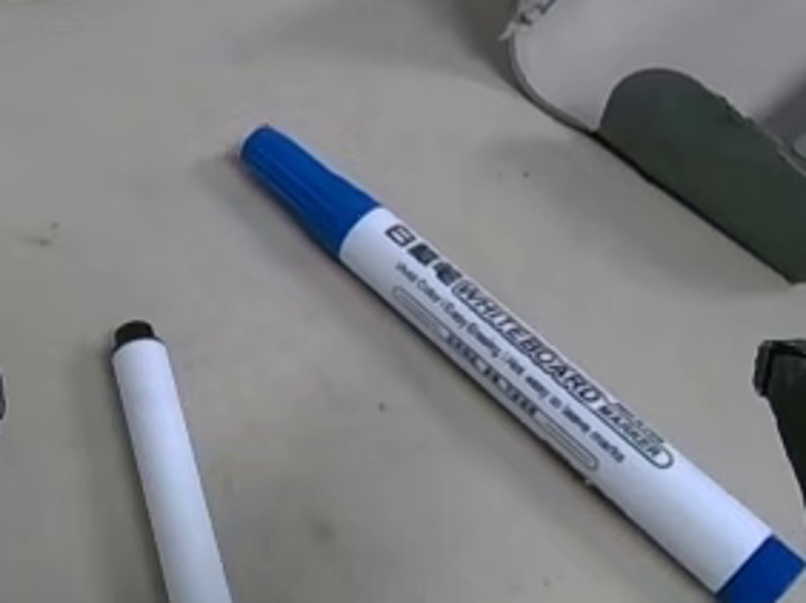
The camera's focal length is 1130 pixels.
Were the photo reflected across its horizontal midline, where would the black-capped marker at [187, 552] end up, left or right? left
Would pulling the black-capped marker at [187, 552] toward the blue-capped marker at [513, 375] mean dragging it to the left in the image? no
